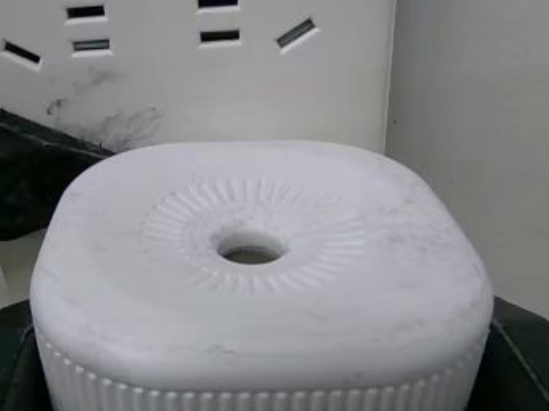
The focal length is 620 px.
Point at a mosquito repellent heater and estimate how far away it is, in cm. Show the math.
Location: (257, 322)
Edges: (46, 381), (473, 381)
Size in the image = 473 - 46 = 427 px
Actual size: about 4.9 cm
Distance = focal length * actual size / size in the image = 620 * 4.9 / 427 = 7.1 cm
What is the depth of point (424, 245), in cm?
7.7
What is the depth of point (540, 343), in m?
0.074
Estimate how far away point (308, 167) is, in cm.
9.5
